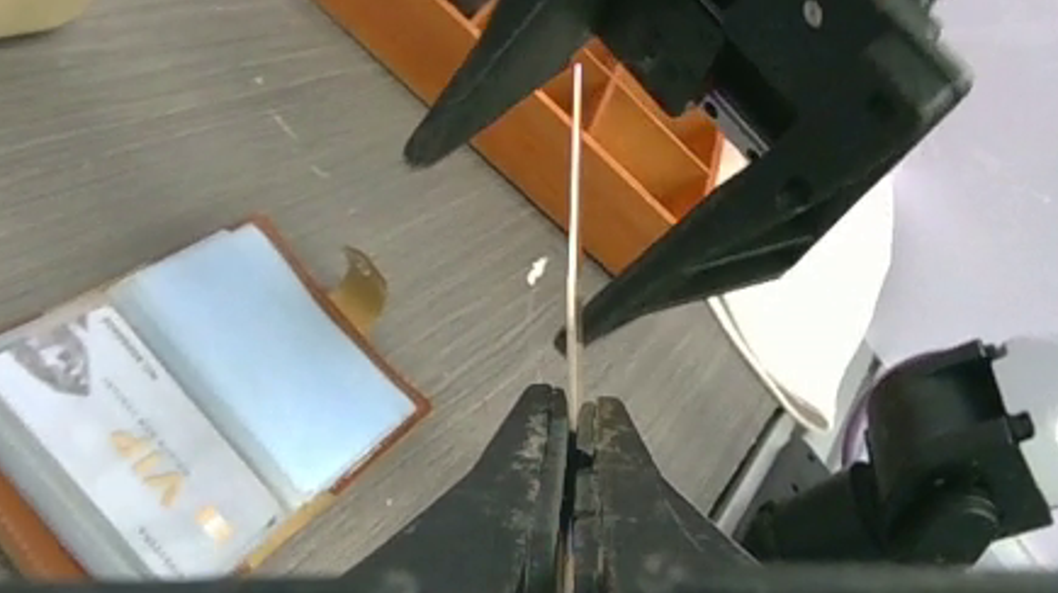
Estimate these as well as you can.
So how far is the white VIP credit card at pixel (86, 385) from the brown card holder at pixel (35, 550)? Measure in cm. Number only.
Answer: 5.0
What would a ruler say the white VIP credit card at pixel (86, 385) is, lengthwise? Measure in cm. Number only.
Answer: 9.1
